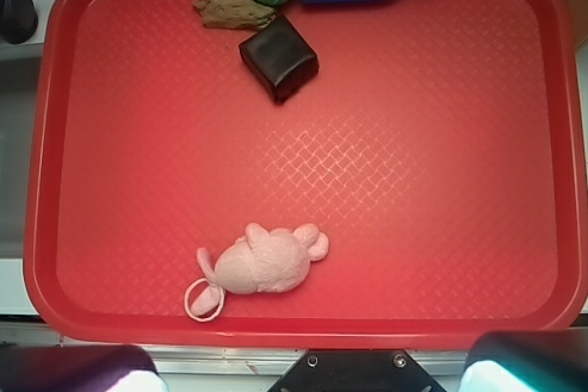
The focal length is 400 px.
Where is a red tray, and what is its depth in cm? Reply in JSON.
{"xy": [533, 173], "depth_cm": 28.5}
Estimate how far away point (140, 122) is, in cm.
29.9
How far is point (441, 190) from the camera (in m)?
0.286
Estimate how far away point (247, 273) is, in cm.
26.4
